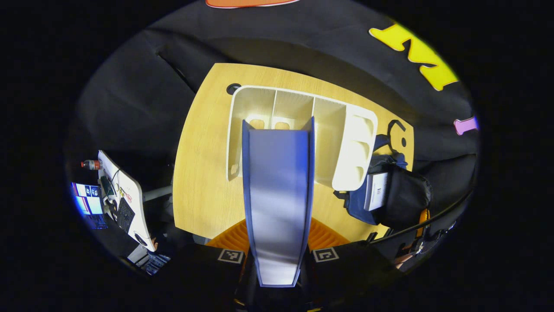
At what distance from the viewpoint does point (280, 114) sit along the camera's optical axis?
36.3cm

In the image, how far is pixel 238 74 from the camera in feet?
1.24

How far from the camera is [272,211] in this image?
84 millimetres

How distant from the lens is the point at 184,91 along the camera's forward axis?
0.51 metres

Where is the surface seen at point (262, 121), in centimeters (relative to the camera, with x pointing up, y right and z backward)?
(11.9, -4.2, -38.7)

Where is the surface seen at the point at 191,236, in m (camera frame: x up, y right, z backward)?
(-0.542, -0.514, -0.585)

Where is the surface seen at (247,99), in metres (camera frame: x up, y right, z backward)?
(0.143, -0.062, -0.269)

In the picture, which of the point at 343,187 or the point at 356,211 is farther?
the point at 356,211

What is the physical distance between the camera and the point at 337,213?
1.435 feet

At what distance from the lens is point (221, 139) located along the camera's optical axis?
37.7 centimetres

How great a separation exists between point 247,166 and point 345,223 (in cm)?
55.8

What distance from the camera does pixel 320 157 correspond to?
401 millimetres

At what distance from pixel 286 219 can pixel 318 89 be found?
484 millimetres

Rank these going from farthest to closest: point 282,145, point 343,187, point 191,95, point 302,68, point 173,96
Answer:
point 191,95, point 173,96, point 302,68, point 343,187, point 282,145

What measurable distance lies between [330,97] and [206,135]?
44.1 cm

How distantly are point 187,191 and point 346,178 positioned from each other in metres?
0.46

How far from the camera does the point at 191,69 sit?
1.292 ft

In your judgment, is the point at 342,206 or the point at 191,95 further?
the point at 191,95

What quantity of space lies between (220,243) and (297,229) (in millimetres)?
60

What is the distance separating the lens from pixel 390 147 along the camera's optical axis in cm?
45.1

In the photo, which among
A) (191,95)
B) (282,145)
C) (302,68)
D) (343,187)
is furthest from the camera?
(191,95)

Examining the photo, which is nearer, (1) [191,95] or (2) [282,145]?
(2) [282,145]

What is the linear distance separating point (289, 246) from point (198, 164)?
0.38 metres
